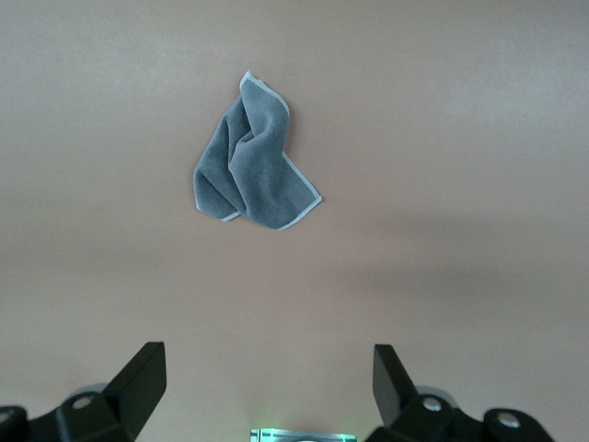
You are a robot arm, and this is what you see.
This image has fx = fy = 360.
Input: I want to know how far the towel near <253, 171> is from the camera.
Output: About 489 millimetres
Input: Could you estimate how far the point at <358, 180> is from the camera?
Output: About 529 millimetres
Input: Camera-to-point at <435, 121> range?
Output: About 504 millimetres
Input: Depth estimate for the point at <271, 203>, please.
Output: About 520 millimetres
